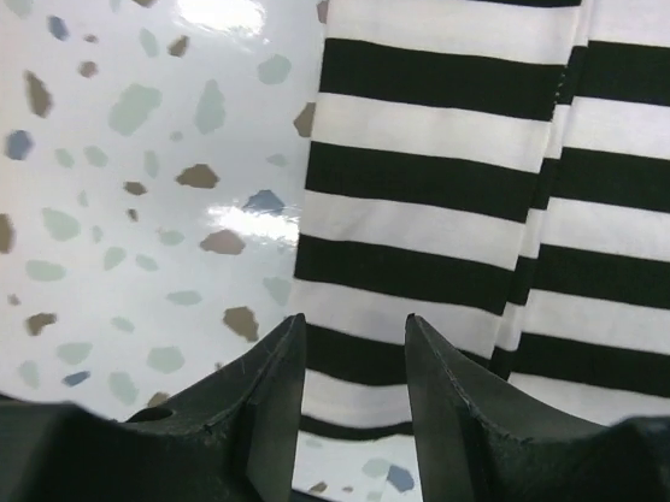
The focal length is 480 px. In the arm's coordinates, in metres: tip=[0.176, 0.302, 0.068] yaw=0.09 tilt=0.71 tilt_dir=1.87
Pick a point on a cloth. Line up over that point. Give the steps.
Cloth: pixel (522, 172)
Going straight down, the gripper lands at: (378, 287)
Gap right in the picture: about 0.056 m
Gap up in the picture: about 0.049 m
Picture right, in the arm's axes = (cos(yaw), sin(yaw)) = (cos(0.09), sin(0.09)) = (0.996, 0.090)
Picture up, in the arm's axes = (-sin(yaw), cos(yaw)) = (-0.090, 0.996)
Move = gap right * picture right + gap up * picture up = 0.056 * (0.996, 0.090) + 0.049 * (-0.090, 0.996) = (0.051, 0.054) m
New position = tip + move = (0.176, 0.302) + (0.051, 0.054) = (0.227, 0.356) m
Length of the move = sqrt(0.051^2 + 0.054^2) = 0.074 m
Lined up to begin with (within 0.02 m)? 0.074 >= 0.02, so no
